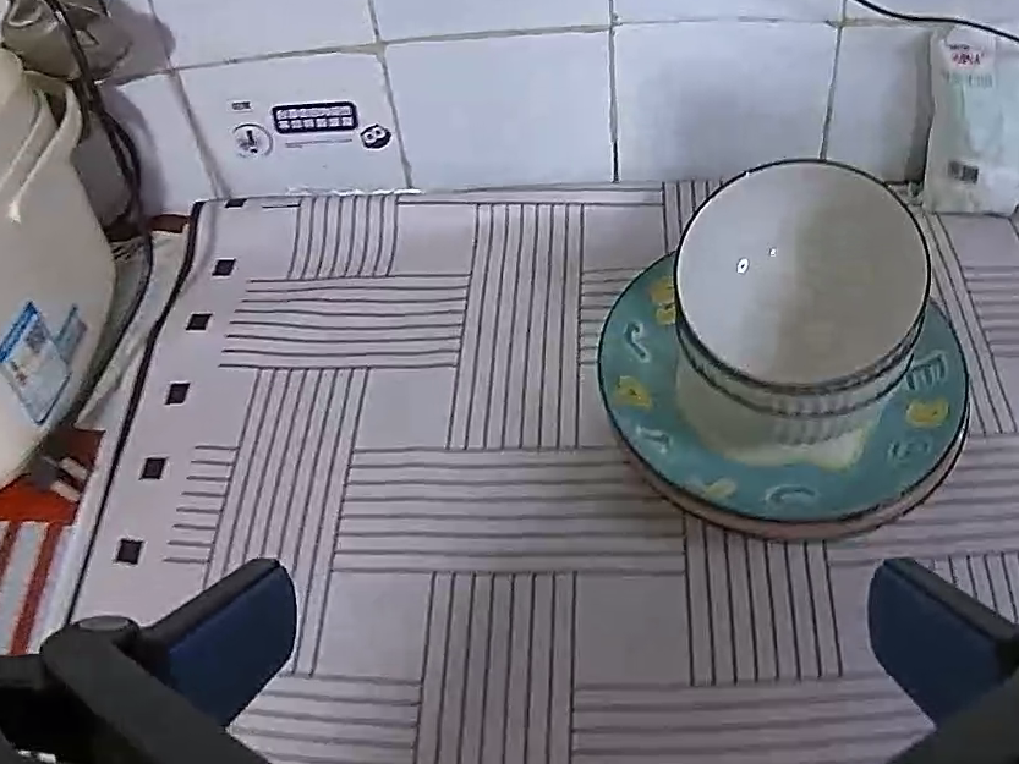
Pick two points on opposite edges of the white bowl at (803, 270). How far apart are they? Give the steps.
True size ≈ 12.2 cm
Opposite edges: (675, 287), (929, 287)
Size in pixels = 929 - 675 = 254 px
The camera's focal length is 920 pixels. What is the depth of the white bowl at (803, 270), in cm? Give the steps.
Depth = focal length * true size / size in pixels = 920 * 12.2 / 254 = 44.2 cm
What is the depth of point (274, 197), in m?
0.660
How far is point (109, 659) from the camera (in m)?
0.085
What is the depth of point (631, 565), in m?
0.458
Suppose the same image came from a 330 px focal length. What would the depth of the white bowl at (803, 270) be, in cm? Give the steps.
Depth = focal length * true size / size in pixels = 330 * 12.2 / 254 = 15.9 cm
